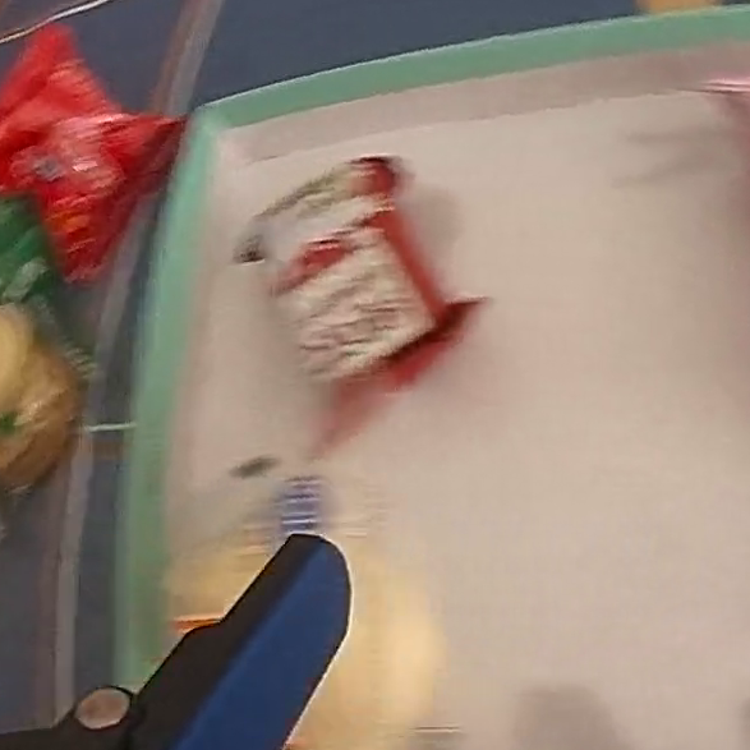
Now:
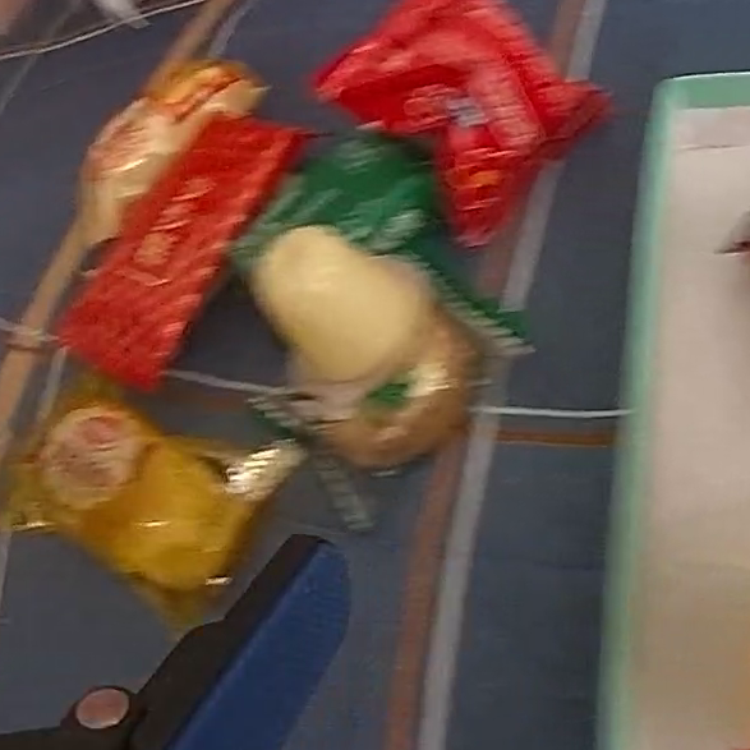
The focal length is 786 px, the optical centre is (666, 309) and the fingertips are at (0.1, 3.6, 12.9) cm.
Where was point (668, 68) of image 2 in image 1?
[211, 93]
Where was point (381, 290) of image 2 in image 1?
out of view
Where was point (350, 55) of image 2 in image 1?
out of view
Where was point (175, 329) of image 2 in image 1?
out of view
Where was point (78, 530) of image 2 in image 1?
out of view
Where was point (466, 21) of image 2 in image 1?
[50, 84]
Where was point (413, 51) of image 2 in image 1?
[9, 121]
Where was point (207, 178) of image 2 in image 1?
out of view
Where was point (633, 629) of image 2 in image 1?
[138, 618]
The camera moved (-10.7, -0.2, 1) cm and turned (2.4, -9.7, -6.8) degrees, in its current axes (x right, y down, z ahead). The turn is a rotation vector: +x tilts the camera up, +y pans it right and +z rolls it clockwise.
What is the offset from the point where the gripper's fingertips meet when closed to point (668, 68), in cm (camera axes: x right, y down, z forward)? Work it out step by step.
Match in image 1: (211, 93)
Lens distortion: too large to triangulate
Depth ~ 28.4 cm
Right of the camera ~ 0.1 cm
Down from the camera ~ -9.0 cm
Offset = (right, down, depth) - fingertips = (0.1, -9.0, 28.4) - (0.1, 3.6, 12.9) = (0.0, -12.6, 15.5) cm
Between the fingers? no
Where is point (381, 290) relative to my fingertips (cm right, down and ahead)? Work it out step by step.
Match in image 1: out of view, so can't triangulate
Depth ~ 20.7 cm
Right of the camera ~ -7.9 cm
Down from the camera ~ -0.5 cm
Offset = (right, down, depth) - fingertips = (-7.9, -0.5, 20.7) - (0.1, 3.6, 12.9) = (-8.0, -4.1, 7.8) cm
Between the fingers? no
